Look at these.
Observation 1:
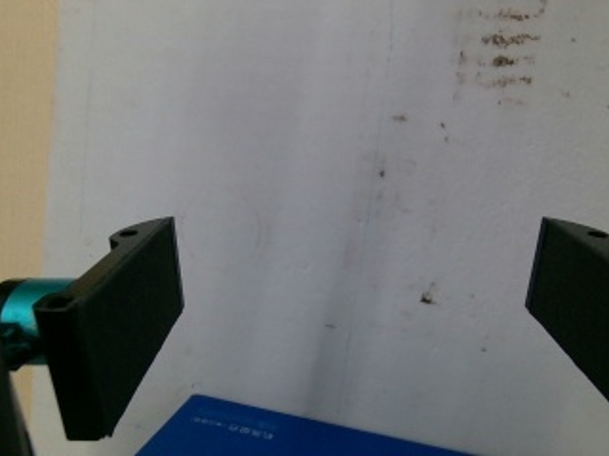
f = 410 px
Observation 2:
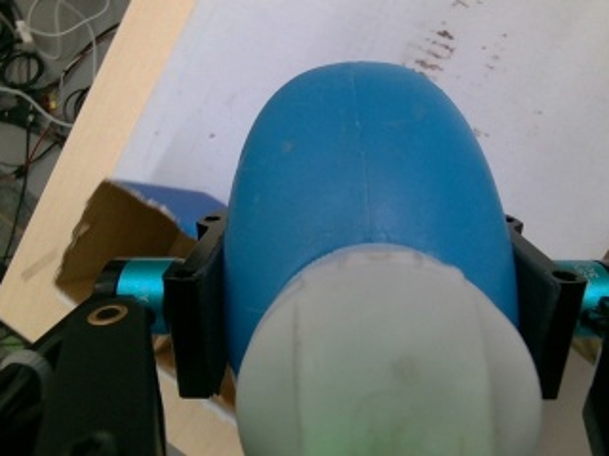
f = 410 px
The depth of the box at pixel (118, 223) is 35.5 centimetres.
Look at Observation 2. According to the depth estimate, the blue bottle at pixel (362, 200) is 8.0 centimetres from the camera.
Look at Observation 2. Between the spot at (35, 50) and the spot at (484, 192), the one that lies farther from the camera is the spot at (35, 50).
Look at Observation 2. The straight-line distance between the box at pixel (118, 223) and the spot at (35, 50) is 130.0 centimetres.
